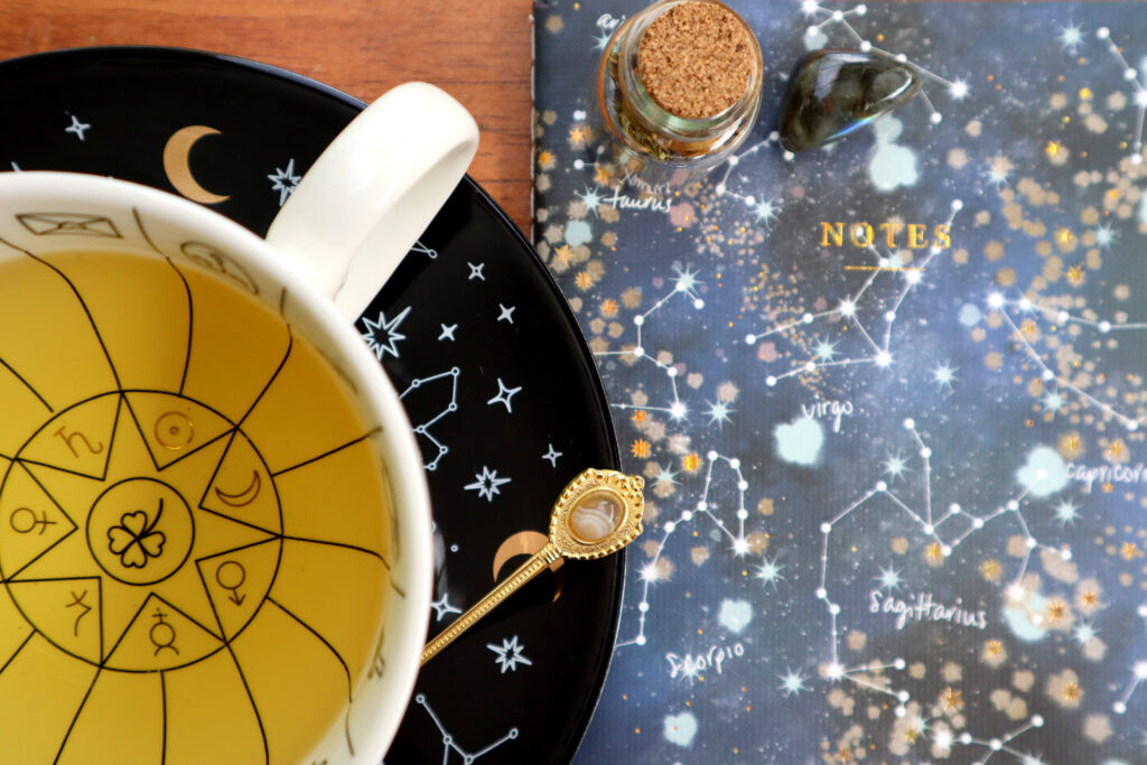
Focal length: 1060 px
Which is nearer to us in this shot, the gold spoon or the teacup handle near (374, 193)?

the teacup handle

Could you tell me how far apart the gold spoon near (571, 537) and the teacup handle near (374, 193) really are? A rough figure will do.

8 cm

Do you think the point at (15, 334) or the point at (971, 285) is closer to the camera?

the point at (15, 334)

